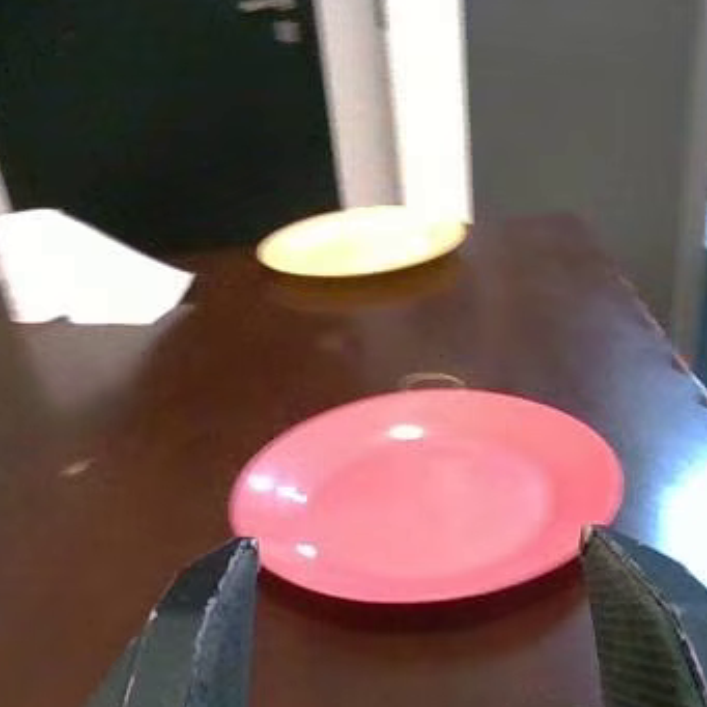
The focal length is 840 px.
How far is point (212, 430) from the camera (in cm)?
57.2
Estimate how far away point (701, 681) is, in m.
0.076
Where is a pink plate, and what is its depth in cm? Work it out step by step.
Pixel: (444, 494)
Endpoints: (231, 496), (620, 496)
Apparent span = 620 - 231 = 389 px
Actual span ≈ 20.8 cm
Distance = focal length * actual span / apparent span = 840 * 20.8 / 389 = 44.9 cm
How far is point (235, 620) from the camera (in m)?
0.095
